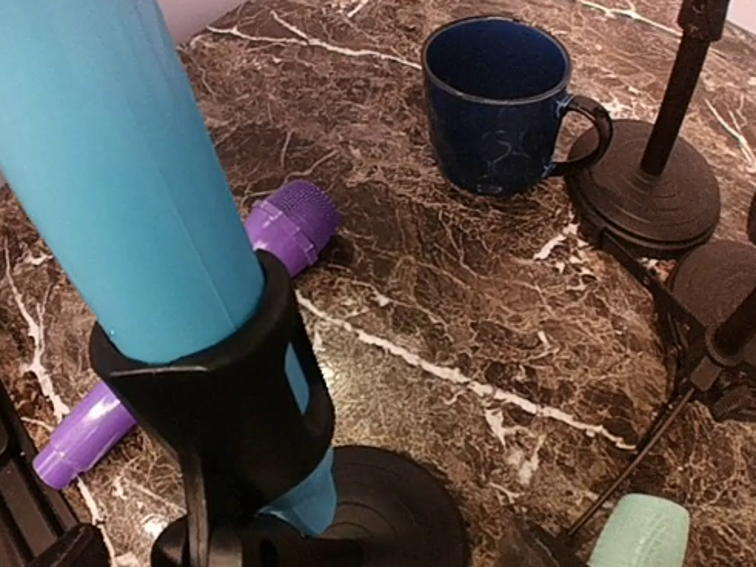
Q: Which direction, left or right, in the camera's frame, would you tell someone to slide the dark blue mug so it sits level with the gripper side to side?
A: left
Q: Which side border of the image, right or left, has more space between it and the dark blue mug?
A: left
